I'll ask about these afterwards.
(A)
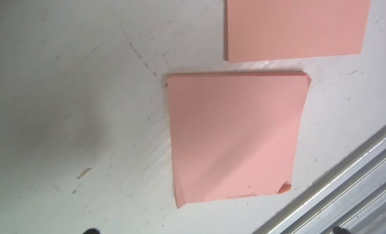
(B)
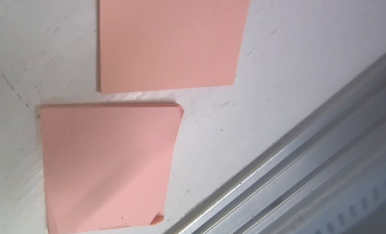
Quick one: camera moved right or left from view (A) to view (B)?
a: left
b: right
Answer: b
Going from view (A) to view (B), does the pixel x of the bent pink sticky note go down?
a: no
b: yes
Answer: b
